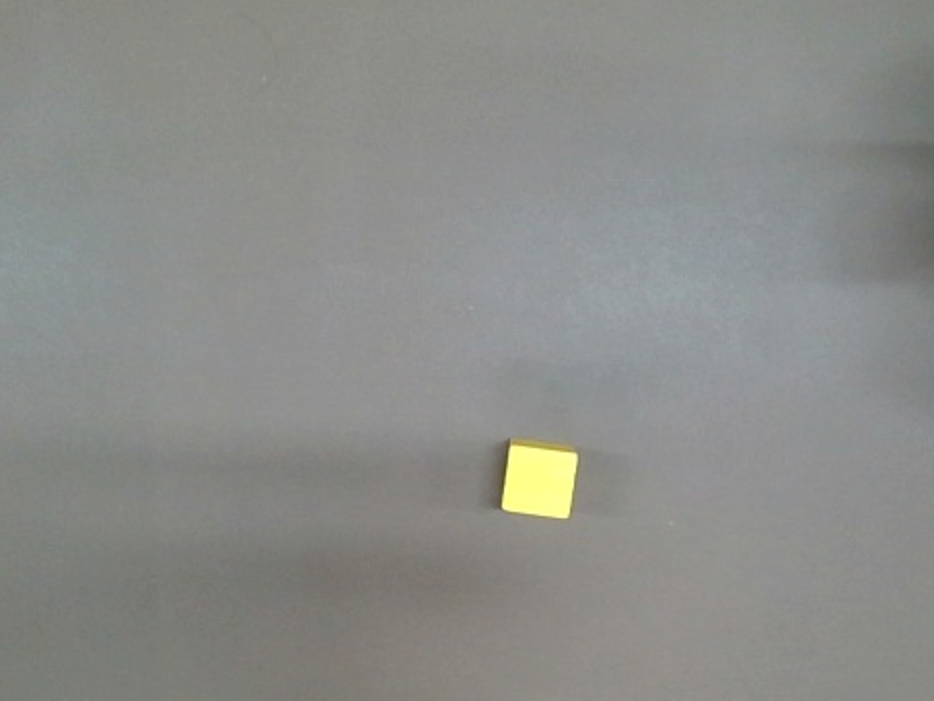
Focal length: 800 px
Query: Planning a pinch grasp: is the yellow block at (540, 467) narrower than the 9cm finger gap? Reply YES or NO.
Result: YES
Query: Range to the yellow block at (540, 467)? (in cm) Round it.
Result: 58cm
